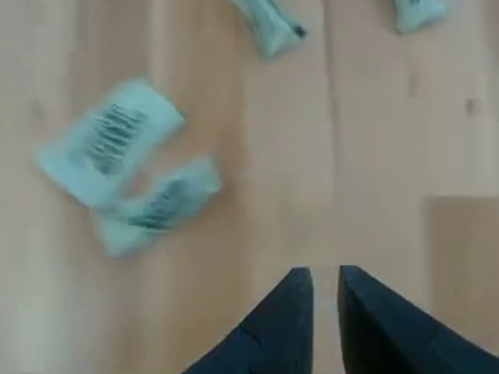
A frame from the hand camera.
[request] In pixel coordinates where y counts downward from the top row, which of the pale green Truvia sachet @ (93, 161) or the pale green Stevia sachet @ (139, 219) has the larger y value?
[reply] the pale green Stevia sachet
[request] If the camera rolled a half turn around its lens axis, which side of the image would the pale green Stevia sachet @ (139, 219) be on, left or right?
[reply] right
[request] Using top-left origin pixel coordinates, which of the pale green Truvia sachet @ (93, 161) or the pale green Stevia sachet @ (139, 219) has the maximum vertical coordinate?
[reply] the pale green Stevia sachet
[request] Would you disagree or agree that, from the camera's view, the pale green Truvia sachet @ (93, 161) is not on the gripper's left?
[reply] disagree
